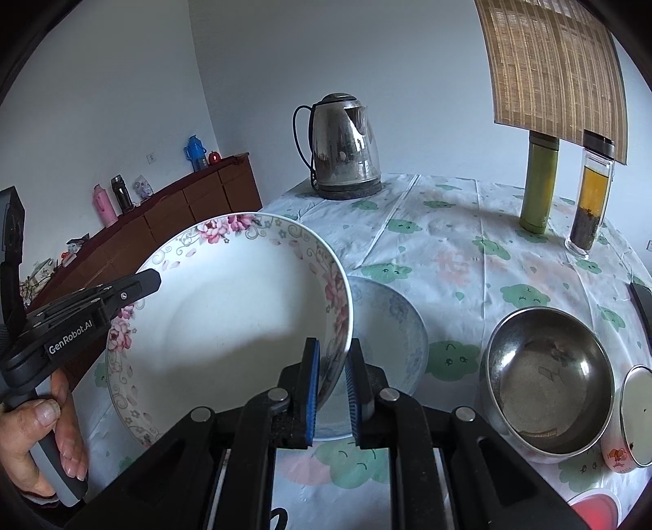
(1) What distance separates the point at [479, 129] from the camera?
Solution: 118.6 cm
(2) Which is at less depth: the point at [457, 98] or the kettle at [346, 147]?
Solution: the kettle at [346, 147]
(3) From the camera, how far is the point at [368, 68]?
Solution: 123.2 cm
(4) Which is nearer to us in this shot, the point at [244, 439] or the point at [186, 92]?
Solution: the point at [244, 439]
